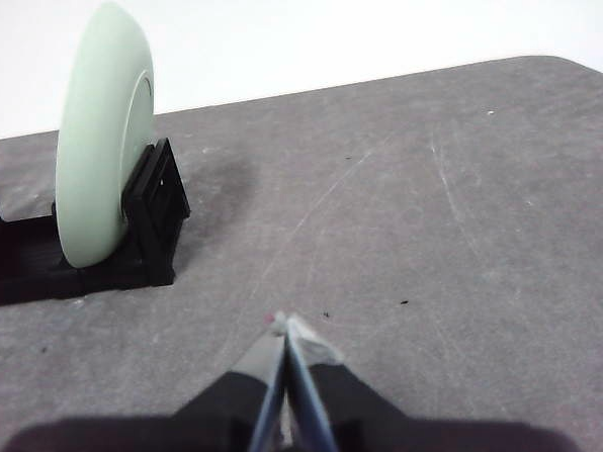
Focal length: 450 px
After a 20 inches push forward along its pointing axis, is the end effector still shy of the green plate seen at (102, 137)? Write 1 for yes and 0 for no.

0

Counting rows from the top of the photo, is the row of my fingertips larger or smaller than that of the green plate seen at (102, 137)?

Larger.

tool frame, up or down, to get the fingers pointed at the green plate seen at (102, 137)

Up.

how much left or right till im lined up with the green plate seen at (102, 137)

Left by 114 millimeters.

